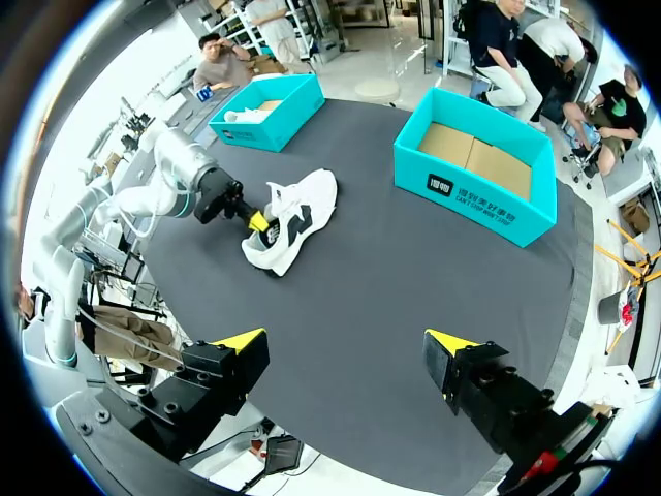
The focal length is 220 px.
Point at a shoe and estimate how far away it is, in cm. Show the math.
Location: (300, 211)
Opposite edges: (265, 207), (319, 230)
Size in pixels = √((319 - 265)² + (230 - 207)²) = 59 px
Actual size ≈ 13.3 cm
Distance from the camera = focal length · actual size / size in pixels = 220 · 13.3 / 59 = 49.6 cm
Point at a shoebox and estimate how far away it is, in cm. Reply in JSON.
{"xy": [469, 157], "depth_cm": 49.4}
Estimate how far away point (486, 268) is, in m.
0.409
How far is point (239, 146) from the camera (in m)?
0.719
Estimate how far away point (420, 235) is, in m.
0.463
